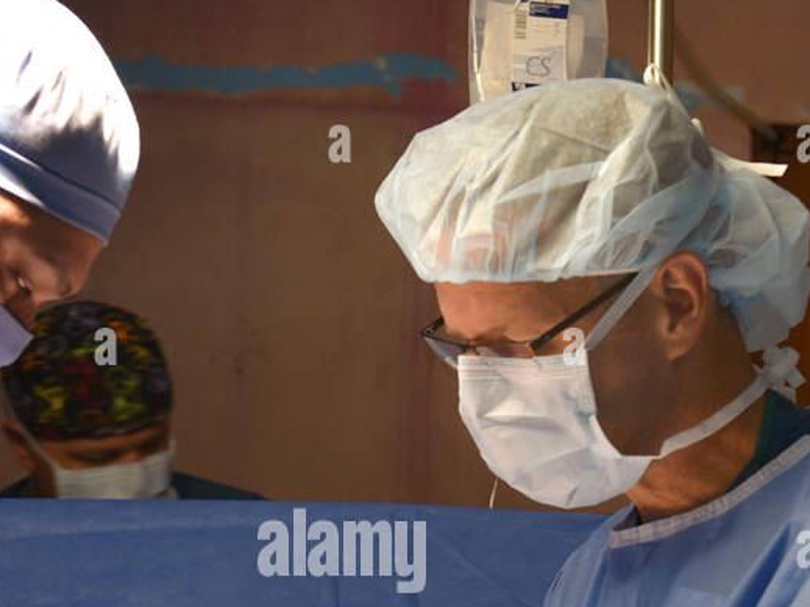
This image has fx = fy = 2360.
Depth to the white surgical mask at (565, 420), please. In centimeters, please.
~176.6 centimeters
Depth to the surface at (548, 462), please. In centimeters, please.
~179.4 centimeters
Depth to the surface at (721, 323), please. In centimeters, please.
~179.0 centimeters
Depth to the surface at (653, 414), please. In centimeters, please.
~177.8 centimeters
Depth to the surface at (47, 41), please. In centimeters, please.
~158.4 centimeters
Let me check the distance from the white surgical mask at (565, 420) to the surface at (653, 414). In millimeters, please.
~68 millimeters
